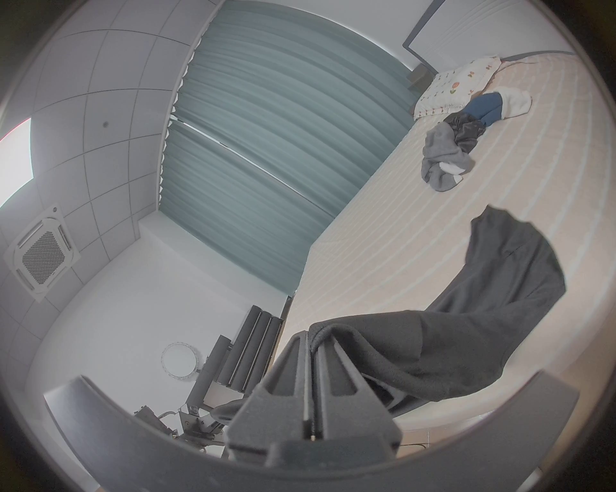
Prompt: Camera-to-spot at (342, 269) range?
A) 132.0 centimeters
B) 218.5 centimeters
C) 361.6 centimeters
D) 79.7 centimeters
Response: D

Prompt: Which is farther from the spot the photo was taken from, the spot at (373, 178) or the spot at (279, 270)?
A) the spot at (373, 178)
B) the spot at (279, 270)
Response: B

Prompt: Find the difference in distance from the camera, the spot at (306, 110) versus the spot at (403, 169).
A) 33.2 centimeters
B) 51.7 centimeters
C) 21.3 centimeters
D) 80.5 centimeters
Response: B

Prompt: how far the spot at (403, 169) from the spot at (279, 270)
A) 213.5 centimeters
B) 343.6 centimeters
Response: A

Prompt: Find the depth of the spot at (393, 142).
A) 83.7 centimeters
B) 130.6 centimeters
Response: B

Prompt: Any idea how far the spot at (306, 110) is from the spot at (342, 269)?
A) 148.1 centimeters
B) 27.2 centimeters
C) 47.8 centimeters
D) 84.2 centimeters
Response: A

